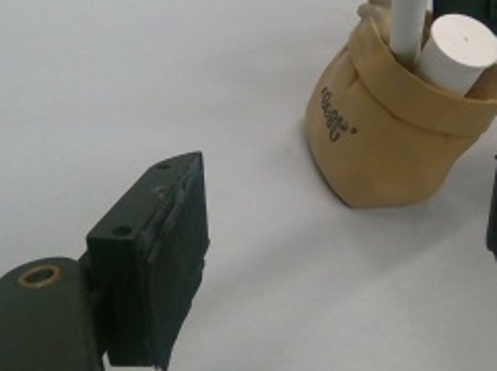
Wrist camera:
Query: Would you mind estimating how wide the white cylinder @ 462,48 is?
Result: 24 millimeters
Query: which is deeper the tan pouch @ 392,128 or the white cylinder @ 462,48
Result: The tan pouch
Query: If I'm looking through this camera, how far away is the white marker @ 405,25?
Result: 163 millimeters
